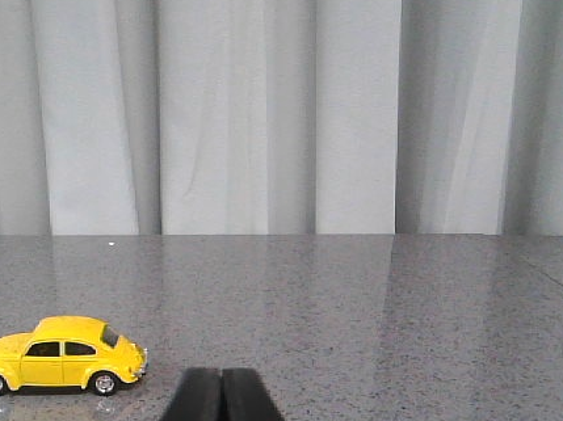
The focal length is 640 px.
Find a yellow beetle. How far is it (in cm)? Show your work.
Position in the image: (71, 349)
Endpoints: (57, 316), (57, 386)
Apparent size = 386 - 316 = 70 px
Actual size ≈ 4.5 cm
Distance = focal length * actual size / apparent size = 640 * 4.5 / 70 = 41.1 cm
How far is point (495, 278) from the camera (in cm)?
62.4
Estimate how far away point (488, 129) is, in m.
0.740
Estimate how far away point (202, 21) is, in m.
0.692
